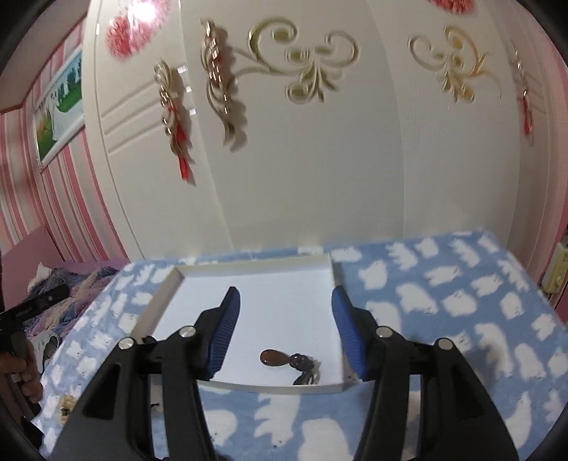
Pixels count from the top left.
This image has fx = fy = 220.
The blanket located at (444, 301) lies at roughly 25.8 centimetres from the camera.
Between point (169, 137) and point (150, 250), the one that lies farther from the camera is point (150, 250).
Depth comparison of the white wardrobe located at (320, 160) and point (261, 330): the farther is the white wardrobe located at (320, 160).
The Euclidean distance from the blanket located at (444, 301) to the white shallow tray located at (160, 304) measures 50.2 centimetres.
